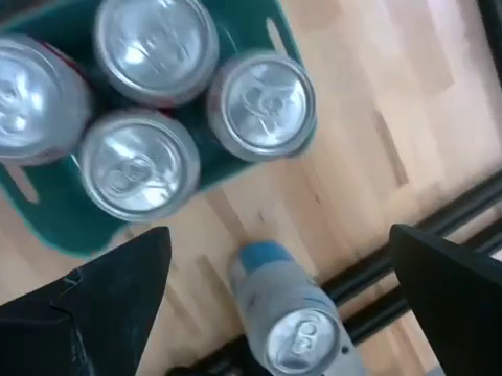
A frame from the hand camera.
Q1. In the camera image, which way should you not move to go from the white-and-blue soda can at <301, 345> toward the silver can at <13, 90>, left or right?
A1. right

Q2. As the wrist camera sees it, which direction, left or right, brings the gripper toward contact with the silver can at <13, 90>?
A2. left

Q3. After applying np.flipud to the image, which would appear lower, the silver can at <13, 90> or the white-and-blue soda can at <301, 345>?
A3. the silver can

